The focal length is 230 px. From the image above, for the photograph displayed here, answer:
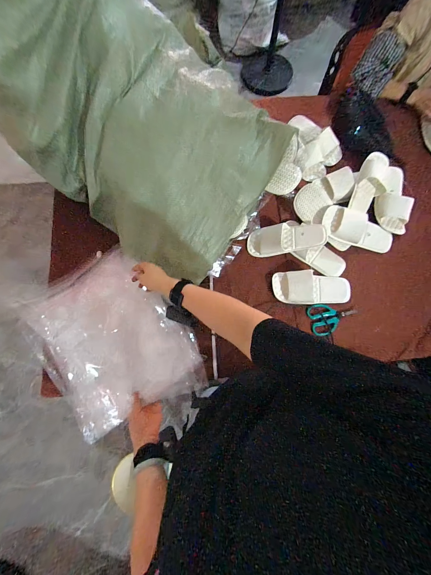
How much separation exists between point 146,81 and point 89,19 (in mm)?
144

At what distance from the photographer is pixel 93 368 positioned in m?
0.595

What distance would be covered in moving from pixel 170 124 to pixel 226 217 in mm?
240

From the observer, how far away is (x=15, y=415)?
1.413 meters

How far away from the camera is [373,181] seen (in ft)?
2.497

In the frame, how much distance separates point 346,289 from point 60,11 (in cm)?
92.5

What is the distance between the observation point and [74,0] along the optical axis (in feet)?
1.532

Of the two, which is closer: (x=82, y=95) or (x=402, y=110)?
(x=82, y=95)

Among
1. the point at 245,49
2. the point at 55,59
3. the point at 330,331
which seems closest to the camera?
the point at 55,59

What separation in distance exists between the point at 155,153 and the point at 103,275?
33.5 centimetres

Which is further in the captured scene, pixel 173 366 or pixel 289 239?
pixel 289 239

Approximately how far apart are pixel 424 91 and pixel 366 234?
1.907ft

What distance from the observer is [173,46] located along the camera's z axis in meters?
0.608

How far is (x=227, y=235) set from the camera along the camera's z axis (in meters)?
0.632

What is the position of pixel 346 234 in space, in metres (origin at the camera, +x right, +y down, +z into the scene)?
(0.411, -0.166, 0.731)

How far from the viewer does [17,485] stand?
1.370 meters

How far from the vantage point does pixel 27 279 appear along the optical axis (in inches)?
68.38

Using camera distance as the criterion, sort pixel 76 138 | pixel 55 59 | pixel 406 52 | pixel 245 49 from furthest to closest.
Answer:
pixel 245 49
pixel 406 52
pixel 76 138
pixel 55 59

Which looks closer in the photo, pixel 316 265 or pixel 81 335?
pixel 81 335

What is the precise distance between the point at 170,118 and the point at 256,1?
2.082 meters

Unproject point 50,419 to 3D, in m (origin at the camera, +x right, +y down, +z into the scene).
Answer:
(-1.068, 0.855, 1.514)

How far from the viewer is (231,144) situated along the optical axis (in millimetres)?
575

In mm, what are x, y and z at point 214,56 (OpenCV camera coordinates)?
(-4, -1126, 1141)
